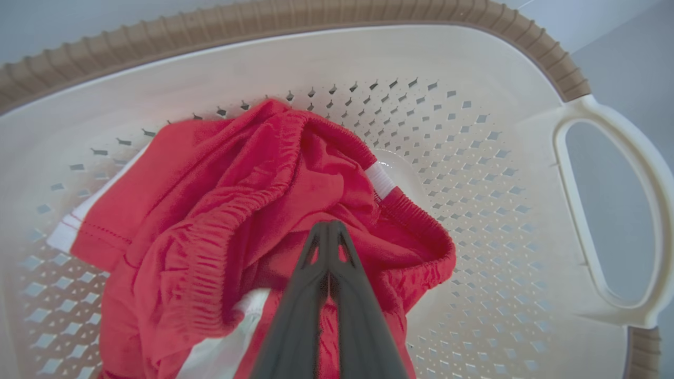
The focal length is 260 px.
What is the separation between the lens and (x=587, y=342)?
0.12 m

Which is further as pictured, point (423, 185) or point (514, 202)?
point (423, 185)

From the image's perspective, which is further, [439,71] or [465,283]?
[465,283]

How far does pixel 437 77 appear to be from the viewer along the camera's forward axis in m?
0.14

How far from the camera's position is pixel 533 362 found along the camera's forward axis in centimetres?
13.7

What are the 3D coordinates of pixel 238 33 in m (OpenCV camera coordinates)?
(-0.037, -0.057, 0.098)

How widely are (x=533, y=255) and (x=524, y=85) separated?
0.307 feet

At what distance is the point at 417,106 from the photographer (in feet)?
0.54

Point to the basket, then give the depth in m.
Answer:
[474, 210], 0.174 m

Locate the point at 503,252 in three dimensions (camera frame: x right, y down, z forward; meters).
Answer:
(0.107, 0.044, 0.160)

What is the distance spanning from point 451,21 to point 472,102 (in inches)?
1.83

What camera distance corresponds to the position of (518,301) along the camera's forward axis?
153 mm

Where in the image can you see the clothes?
(237, 210)

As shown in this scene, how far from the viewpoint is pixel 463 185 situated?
17.6 cm

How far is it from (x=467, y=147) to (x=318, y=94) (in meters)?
0.10

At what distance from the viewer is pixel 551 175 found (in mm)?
125

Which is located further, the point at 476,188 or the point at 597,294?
the point at 476,188

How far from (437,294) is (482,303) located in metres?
0.04

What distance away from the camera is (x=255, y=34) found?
0.330ft
